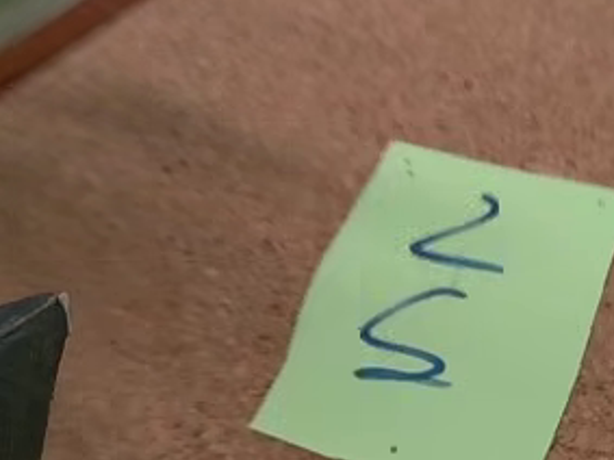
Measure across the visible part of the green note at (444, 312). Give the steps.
Actual size ≈ 5.3 cm
Edge pixels: (322, 263), (578, 366)
Apparent size = √((578 − 322)² + (366 − 263)²) = 276 px
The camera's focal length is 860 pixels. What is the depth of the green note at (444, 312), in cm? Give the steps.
Depth = focal length × actual size / apparent size = 860 × 5.3 / 276 = 16.5 cm
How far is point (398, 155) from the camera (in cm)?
19.2
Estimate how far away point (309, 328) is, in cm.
16.4
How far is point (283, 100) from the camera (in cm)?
21.4
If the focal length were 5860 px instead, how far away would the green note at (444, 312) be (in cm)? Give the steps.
Depth = focal length × actual size / apparent size = 5860 × 5.3 / 276 = 112.5 cm
